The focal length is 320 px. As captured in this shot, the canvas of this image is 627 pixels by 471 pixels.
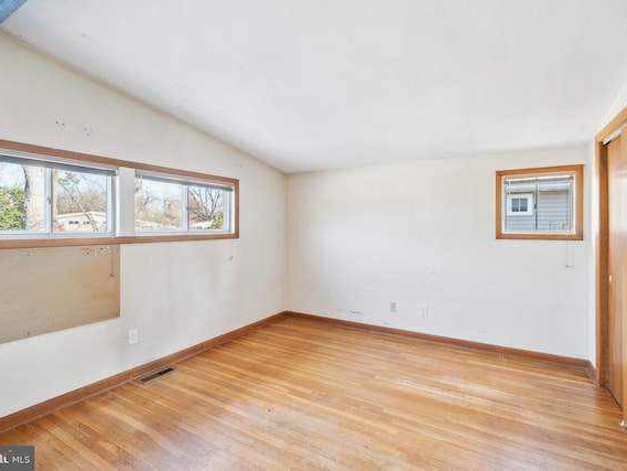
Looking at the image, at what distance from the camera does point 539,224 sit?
338 centimetres

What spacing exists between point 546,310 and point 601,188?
51.0 inches

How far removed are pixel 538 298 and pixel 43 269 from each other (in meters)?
4.45

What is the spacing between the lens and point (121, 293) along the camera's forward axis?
9.39 ft

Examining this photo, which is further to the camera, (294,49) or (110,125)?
(110,125)

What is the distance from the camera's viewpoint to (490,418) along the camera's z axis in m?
2.31

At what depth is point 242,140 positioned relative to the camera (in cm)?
376

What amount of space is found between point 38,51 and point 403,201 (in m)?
3.72

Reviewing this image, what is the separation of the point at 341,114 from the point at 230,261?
2.20 m

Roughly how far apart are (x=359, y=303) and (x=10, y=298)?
3.53 meters

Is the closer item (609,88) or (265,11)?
(265,11)

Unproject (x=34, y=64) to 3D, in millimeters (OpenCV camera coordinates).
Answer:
(-2047, -1253, 2333)

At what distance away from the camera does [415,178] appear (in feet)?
13.0

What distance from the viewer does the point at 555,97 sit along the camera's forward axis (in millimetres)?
2364

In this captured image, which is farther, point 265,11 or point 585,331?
point 585,331

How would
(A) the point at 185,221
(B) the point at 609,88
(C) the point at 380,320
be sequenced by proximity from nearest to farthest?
(B) the point at 609,88 < (A) the point at 185,221 < (C) the point at 380,320

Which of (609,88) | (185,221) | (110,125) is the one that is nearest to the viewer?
(609,88)

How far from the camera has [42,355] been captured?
2372 mm

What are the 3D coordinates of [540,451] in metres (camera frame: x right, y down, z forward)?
(1.39, 1.33, 1.98)

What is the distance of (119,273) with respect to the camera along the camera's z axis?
9.33 feet

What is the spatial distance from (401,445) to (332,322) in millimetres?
2585

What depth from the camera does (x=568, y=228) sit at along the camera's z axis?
128 inches

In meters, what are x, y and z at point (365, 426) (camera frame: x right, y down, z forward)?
(0.36, 1.32, 2.22)
